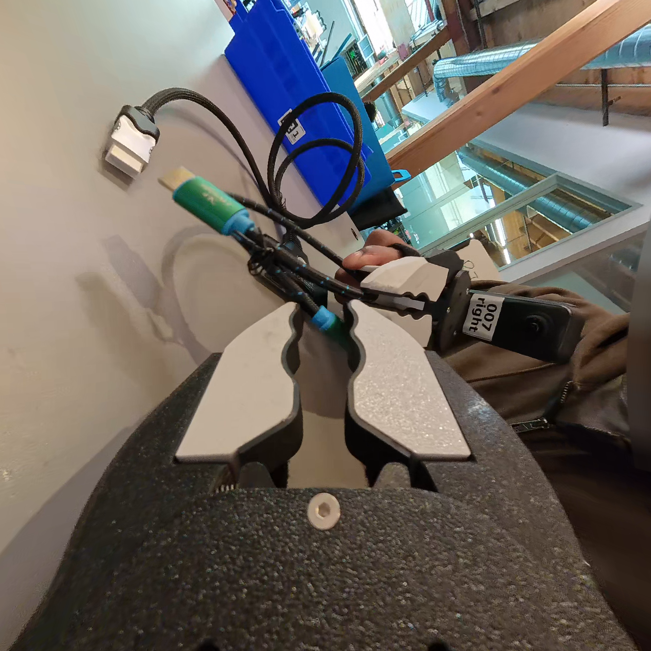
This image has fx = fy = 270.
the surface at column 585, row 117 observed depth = 2971 mm
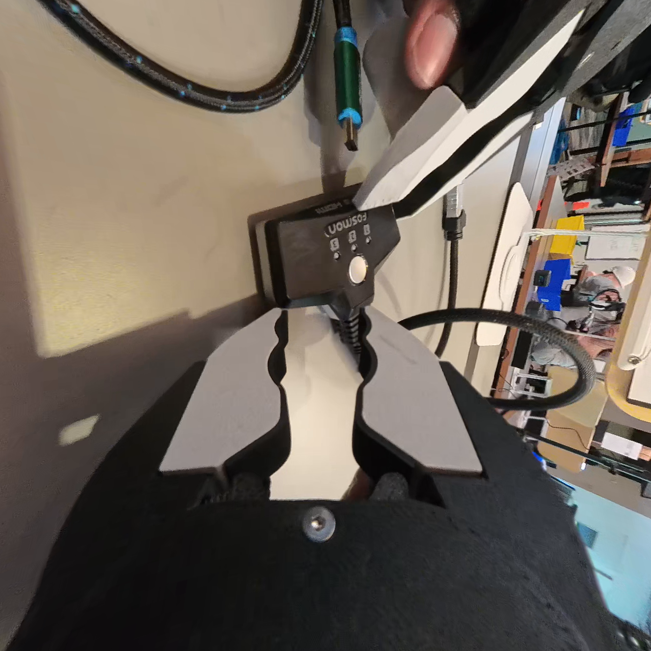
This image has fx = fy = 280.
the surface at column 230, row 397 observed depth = 80 mm
